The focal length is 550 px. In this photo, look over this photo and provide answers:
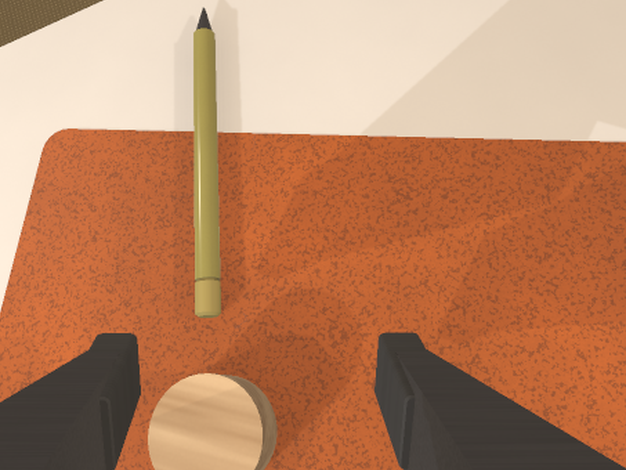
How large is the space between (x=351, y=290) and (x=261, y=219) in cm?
4.0

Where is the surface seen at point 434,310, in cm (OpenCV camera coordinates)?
(3.7, 2.3, 17.4)

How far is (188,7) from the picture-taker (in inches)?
8.59

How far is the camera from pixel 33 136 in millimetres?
211

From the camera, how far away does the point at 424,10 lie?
0.669 ft

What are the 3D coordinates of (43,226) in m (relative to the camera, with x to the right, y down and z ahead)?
(-0.102, -0.003, 0.199)

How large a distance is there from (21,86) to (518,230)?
0.201m

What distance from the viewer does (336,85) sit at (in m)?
0.200

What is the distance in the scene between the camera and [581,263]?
173 millimetres

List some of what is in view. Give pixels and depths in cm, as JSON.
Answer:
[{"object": "cylinder", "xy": [212, 436], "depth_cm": 15.2}, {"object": "pen", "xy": [206, 173], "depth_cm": 18.7}]

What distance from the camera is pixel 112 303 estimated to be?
0.188 m

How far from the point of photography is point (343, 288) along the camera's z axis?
0.180 meters

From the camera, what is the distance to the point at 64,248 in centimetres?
19.6
